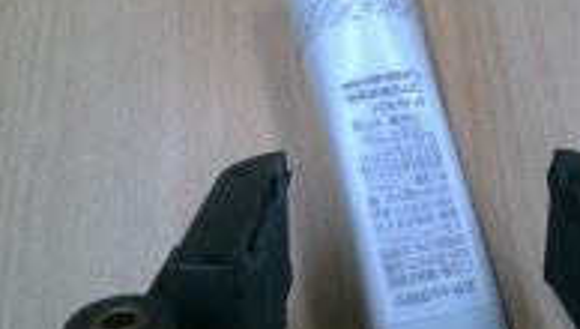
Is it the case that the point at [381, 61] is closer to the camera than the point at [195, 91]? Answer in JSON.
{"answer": true}
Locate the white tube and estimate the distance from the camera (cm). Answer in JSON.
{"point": [390, 142], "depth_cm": 10.2}
